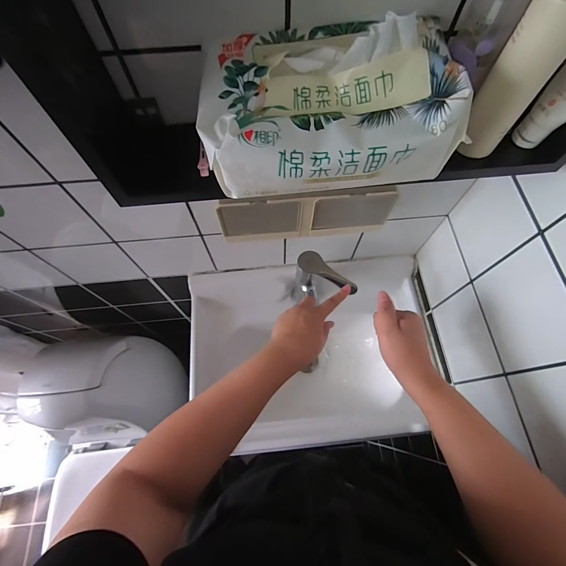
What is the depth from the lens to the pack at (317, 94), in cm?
27.0
